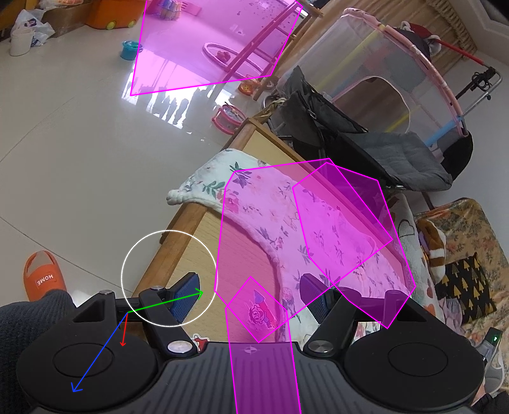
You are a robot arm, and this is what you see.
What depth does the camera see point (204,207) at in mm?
222
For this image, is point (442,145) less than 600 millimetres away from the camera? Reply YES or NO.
NO
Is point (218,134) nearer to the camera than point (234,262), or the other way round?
point (234,262)
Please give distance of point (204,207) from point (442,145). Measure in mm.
1714
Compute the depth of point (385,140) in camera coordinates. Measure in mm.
1083
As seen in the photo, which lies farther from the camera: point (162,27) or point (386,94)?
point (162,27)
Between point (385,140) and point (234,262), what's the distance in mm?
1233
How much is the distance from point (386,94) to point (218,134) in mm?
1002
